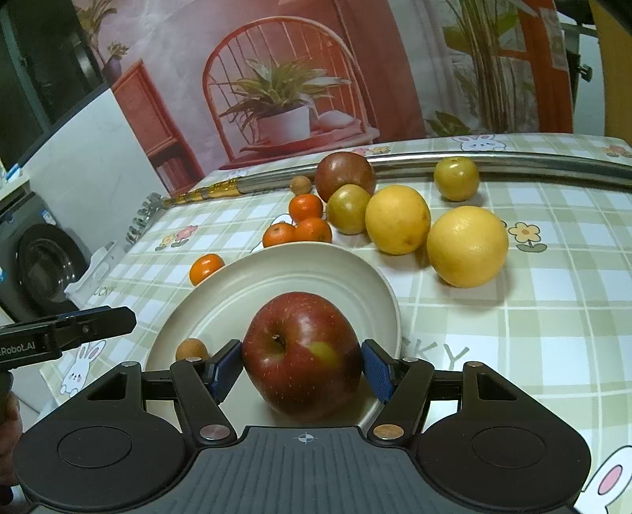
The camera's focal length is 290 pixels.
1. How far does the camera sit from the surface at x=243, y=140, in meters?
0.731 meters or so.
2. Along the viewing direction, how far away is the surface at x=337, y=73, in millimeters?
About 535 millimeters from the camera.
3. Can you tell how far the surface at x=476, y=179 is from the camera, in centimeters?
Its depth is about 23.7 centimeters.
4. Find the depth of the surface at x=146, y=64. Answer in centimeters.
It's about 58.8 centimeters away.
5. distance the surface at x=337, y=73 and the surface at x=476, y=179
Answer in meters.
Roughly 0.470 meters in a straight line.
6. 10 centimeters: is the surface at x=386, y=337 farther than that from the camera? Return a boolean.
true
